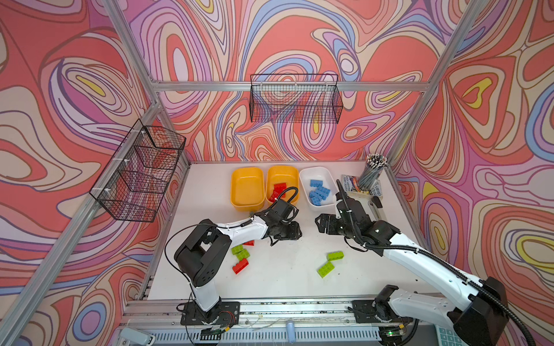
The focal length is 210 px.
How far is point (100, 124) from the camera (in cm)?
66.5
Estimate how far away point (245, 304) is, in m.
0.77
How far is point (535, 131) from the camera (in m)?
0.56
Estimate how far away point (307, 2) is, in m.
0.76
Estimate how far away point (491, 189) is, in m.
0.67
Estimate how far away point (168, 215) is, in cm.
106.4
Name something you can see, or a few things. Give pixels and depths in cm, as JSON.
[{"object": "blue lego", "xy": [312, 182], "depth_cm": 111.2}, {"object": "green lego", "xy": [244, 254], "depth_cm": 87.0}, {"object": "red lego", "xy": [239, 267], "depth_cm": 82.6}, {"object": "cup of pencils", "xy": [376, 162], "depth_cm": 96.6}, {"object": "green lego right small", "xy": [338, 255], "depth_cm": 86.5}, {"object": "green lego", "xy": [324, 272], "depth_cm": 83.3}]
